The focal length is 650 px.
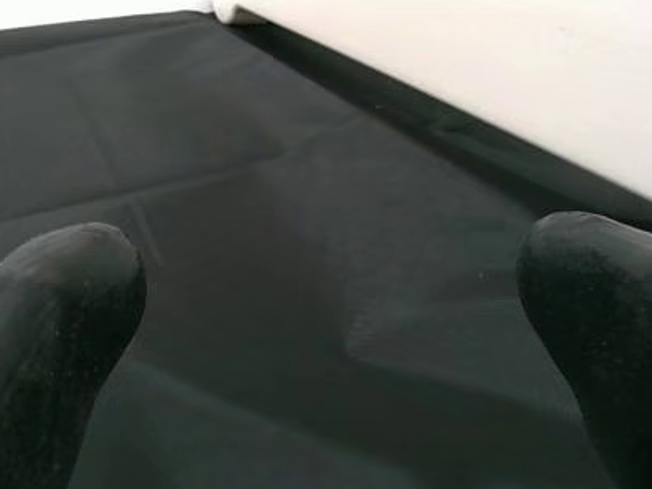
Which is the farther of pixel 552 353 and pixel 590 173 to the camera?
pixel 590 173

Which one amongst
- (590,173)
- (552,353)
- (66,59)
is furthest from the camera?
(66,59)

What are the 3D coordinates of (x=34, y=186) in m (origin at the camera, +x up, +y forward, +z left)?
(0.026, 0.284, 0.132)

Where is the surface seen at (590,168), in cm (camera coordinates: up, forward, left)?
(2.9, 25.5, -10.1)

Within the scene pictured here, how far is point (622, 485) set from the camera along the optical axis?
3.17 inches

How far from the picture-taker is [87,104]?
14.89 inches

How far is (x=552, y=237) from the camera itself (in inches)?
3.69

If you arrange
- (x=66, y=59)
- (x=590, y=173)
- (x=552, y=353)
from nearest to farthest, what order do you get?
(x=552, y=353) → (x=590, y=173) → (x=66, y=59)

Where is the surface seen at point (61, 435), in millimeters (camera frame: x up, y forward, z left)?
(-21, 72, 30)

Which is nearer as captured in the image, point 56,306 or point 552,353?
point 56,306

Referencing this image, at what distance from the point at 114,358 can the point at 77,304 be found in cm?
2.0

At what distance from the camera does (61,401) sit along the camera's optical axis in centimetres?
7.1

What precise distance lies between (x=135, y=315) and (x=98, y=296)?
0.056ft

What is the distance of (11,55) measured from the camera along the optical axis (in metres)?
0.47

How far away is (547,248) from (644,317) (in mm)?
22

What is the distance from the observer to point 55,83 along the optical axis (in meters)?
0.41

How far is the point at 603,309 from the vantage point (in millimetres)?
82

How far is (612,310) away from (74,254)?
2.58 inches

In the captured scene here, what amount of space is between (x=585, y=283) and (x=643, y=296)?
0.01 metres

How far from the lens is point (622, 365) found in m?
0.08

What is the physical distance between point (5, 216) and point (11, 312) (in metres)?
0.22

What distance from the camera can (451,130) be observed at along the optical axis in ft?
1.08
